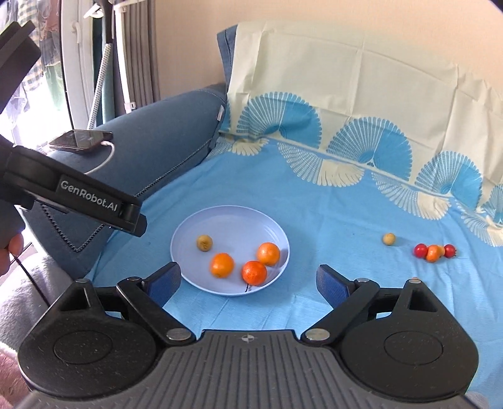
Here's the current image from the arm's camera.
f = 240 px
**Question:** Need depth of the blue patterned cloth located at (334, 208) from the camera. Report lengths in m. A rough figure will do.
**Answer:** Roughly 0.49 metres from the viewpoint.

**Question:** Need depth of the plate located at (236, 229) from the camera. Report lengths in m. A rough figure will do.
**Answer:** Roughly 0.42 metres from the viewpoint.

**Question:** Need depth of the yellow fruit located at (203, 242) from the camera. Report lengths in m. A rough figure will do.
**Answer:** Roughly 0.38 metres from the viewpoint.

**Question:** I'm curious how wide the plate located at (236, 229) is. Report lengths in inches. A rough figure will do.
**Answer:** Probably around 7 inches.

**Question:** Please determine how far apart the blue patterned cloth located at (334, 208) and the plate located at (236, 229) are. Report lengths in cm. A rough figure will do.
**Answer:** They're about 22 centimetres apart.

